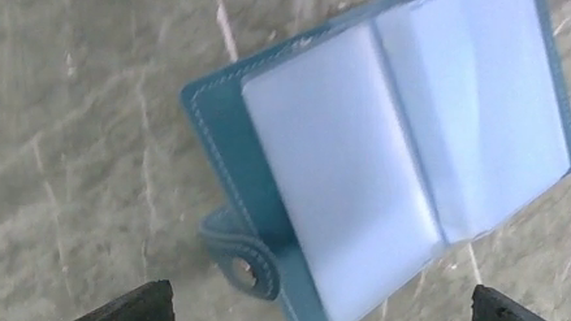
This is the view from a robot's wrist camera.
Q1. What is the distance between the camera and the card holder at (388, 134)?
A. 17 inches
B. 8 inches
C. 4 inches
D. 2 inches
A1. B

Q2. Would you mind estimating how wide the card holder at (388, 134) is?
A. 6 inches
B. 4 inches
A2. B

